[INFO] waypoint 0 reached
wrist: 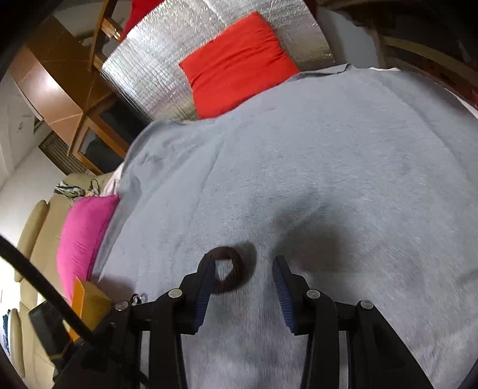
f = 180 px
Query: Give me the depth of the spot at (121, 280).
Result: 28.6 cm from the camera.
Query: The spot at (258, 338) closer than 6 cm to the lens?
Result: no
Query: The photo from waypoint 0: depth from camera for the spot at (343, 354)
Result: Maybe 7.9 cm.
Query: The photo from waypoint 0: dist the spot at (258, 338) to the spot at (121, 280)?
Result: They're about 30.4 cm apart.
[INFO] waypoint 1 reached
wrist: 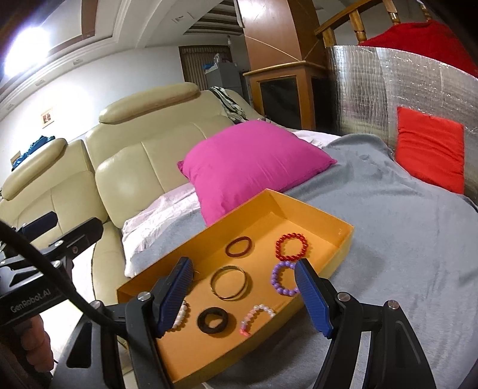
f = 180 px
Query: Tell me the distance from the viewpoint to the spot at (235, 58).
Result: 353.9 cm from the camera.
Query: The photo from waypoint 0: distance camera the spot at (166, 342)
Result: Looks like 5.0 cm.
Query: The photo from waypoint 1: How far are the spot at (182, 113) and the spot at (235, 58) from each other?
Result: They're about 446.6 cm apart.
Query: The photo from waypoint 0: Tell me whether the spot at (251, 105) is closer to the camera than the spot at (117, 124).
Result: yes
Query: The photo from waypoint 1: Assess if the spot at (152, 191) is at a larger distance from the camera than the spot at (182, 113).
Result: no
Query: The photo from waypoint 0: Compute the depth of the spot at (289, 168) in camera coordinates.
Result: Somewhere near 19.7 cm.
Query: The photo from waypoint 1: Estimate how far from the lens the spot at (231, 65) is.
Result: That's 338.1 cm.
